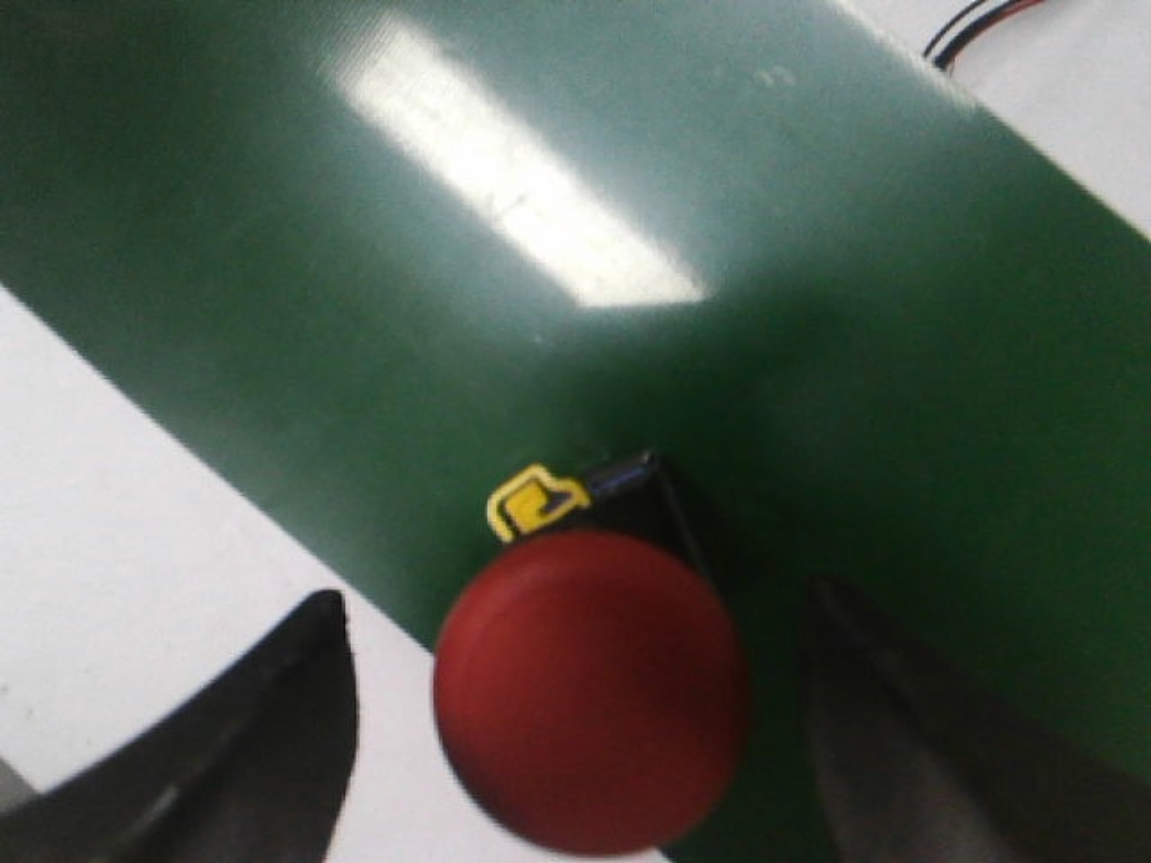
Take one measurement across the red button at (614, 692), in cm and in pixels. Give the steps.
Real span ≈ 3.9 cm
Endpoints: (434, 692), (747, 692)
Span in pixels = 747 - 434 = 313 px
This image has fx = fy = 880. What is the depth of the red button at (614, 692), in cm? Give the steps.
Distance from the camera = focal length * real span / span in pixels = 880 * 3.9 / 313 = 11.0 cm
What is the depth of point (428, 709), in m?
0.26
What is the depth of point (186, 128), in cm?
18.4
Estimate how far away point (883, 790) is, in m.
0.09
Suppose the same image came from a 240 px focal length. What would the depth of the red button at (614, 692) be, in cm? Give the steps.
Distance from the camera = focal length * real span / span in pixels = 240 * 3.9 / 313 = 3.0 cm
